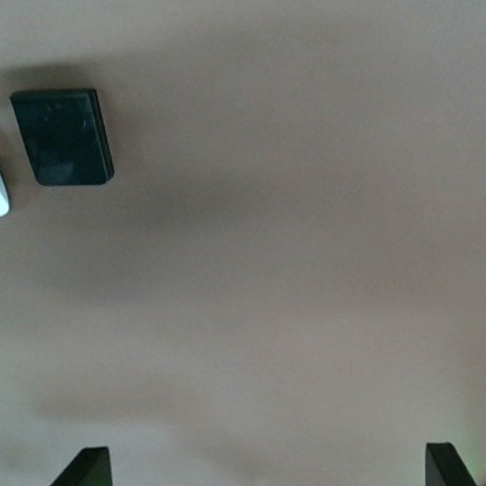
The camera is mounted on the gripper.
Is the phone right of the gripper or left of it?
left

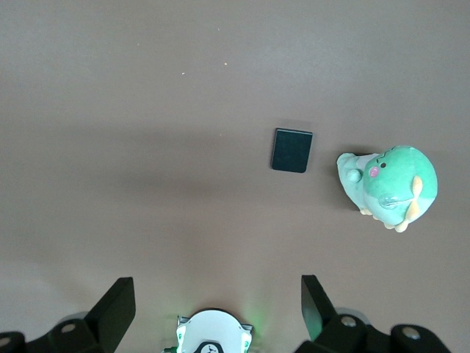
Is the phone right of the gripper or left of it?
right

